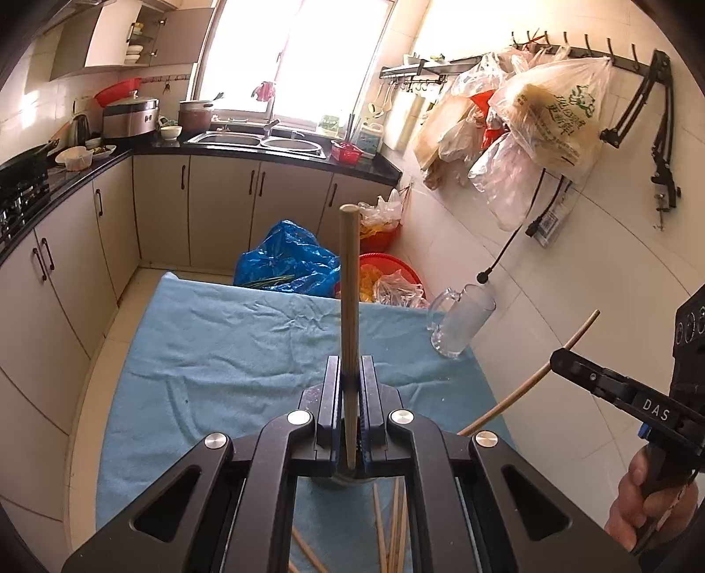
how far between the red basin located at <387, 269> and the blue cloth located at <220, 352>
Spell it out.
Seventy-three centimetres

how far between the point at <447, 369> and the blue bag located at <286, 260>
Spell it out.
Fifty-nine centimetres

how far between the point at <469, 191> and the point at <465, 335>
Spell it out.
Fifty-five centimetres

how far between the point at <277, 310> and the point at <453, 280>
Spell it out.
Sixty-two centimetres

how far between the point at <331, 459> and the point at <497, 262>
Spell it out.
Seventy-five centimetres

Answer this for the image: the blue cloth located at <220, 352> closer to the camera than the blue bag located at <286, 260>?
Yes

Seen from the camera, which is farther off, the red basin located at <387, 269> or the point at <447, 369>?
The red basin located at <387, 269>

